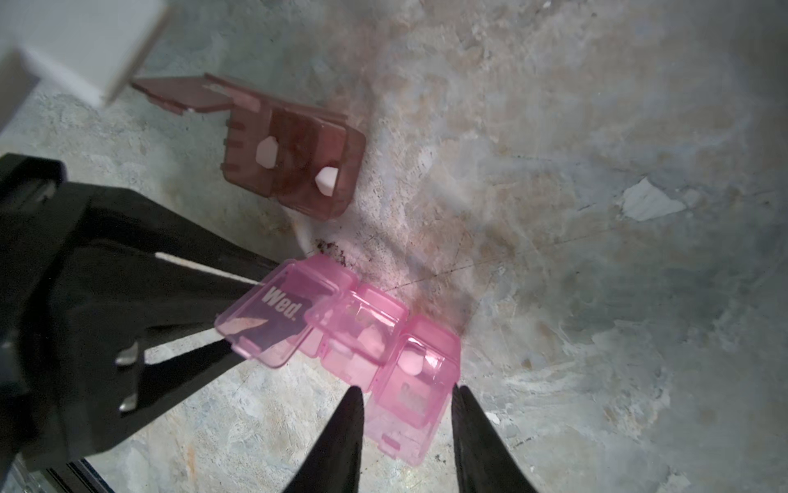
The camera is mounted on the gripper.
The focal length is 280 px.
1. Before grasping the pink three-cell pillbox at pixel 310,310, does the gripper need to go left? Reply YES or NO.
YES
2. How far should I advance the hand so its fingertips are level with the pink three-cell pillbox at pixel 310,310? Tell me briefly.
Around 2.2 cm to go.
3. Tell me the up/down offset of the pink three-cell pillbox at pixel 310,310 relative to the end effector's line of sight in the wrist image. Tell me briefly.
It's 1.9 cm up.
